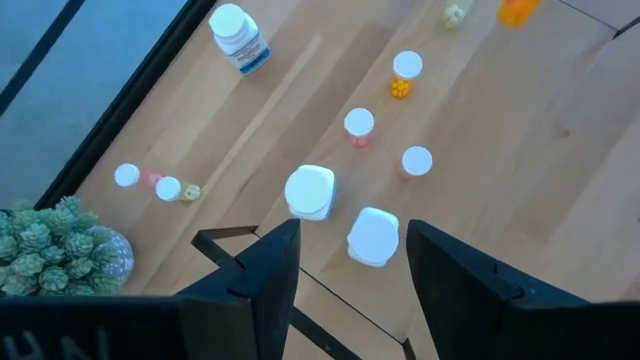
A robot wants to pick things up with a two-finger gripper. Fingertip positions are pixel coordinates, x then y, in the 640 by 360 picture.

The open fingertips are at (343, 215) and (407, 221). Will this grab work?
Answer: Yes

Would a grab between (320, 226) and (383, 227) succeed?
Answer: No

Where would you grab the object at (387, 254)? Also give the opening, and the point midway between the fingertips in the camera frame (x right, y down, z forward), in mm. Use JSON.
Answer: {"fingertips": [[340, 260], [402, 208]], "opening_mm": 74, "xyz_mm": [44, 47, 295]}

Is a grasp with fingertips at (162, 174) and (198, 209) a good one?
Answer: Yes

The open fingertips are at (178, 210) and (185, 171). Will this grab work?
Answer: Yes

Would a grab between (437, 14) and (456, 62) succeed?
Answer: No

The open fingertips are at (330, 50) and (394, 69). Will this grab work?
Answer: No

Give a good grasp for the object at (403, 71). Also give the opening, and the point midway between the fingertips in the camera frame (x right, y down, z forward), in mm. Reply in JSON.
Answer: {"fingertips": [[380, 71], [426, 84]], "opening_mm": 48, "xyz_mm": [82, -107, 330]}

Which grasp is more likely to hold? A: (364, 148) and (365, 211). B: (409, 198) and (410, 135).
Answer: B

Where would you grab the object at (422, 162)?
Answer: [[393, 149], [428, 184]]

